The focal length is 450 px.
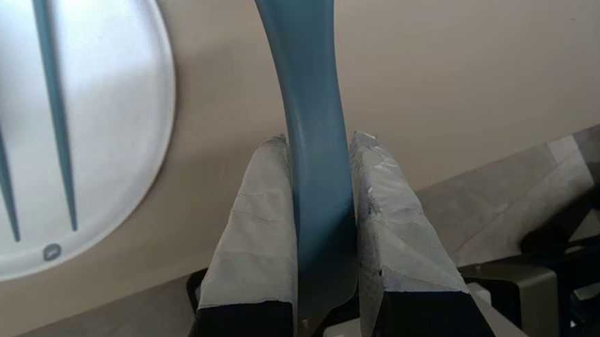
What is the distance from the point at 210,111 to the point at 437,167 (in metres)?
0.201

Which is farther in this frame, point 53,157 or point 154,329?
point 154,329

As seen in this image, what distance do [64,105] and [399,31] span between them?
0.816 feet

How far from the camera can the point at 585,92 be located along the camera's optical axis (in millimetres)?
409

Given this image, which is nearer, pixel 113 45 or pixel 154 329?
pixel 113 45

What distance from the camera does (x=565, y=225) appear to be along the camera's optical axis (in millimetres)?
1531

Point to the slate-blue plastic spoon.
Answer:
(293, 25)

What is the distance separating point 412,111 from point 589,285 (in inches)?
13.49

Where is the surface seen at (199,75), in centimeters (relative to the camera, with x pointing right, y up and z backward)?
(-7.1, 6.6, -31.1)

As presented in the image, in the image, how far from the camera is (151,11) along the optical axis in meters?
0.289

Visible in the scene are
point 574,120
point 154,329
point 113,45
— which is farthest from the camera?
point 154,329

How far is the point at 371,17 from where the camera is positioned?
0.335 metres

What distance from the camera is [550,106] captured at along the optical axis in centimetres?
40.3

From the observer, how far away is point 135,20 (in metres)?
0.289

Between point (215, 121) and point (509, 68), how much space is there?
0.247 metres

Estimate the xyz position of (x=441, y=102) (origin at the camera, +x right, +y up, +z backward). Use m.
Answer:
(0.116, 0.055, -0.374)

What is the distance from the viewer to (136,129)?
1.022ft

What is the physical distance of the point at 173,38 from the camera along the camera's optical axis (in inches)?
11.77
